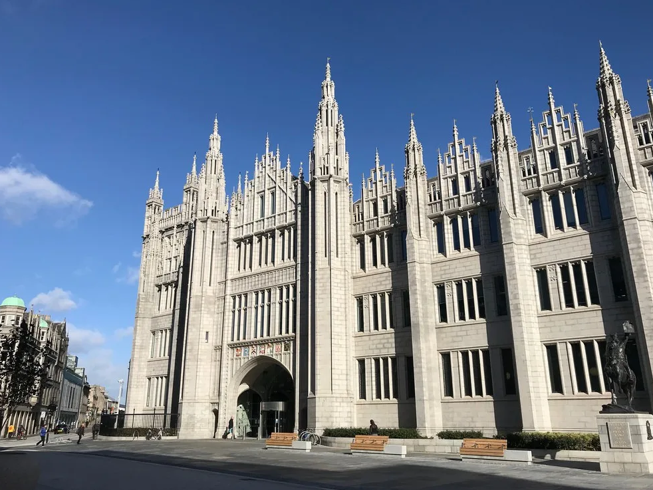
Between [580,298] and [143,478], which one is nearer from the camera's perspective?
[143,478]

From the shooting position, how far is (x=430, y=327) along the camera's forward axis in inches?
1350

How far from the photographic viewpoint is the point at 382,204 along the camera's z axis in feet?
129

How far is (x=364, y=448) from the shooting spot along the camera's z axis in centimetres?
2582

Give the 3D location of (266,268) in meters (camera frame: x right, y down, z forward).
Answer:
(-5.12, 1.98, 43.89)

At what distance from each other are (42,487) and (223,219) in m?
36.6

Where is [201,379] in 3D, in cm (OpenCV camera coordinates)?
(-1086, 1169, 4471)

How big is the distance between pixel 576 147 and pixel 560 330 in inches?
436

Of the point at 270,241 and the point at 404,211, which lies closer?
the point at 404,211

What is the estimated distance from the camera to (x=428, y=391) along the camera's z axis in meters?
32.7

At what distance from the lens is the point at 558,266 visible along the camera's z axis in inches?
1203

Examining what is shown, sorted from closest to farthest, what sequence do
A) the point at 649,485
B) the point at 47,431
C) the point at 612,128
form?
the point at 649,485 → the point at 612,128 → the point at 47,431

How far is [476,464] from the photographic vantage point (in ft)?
68.4

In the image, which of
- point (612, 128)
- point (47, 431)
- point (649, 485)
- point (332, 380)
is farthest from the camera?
point (47, 431)

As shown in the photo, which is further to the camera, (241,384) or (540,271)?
(241,384)

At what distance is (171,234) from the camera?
57.0m

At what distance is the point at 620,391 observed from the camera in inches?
811

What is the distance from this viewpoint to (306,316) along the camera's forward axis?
38.5 meters

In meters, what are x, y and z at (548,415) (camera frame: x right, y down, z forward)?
(12.27, 9.40, 28.70)

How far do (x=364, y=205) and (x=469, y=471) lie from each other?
2436cm

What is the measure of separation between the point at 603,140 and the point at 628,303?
9415 mm

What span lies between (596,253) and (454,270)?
8.67m

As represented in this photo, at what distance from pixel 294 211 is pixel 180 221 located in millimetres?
19073
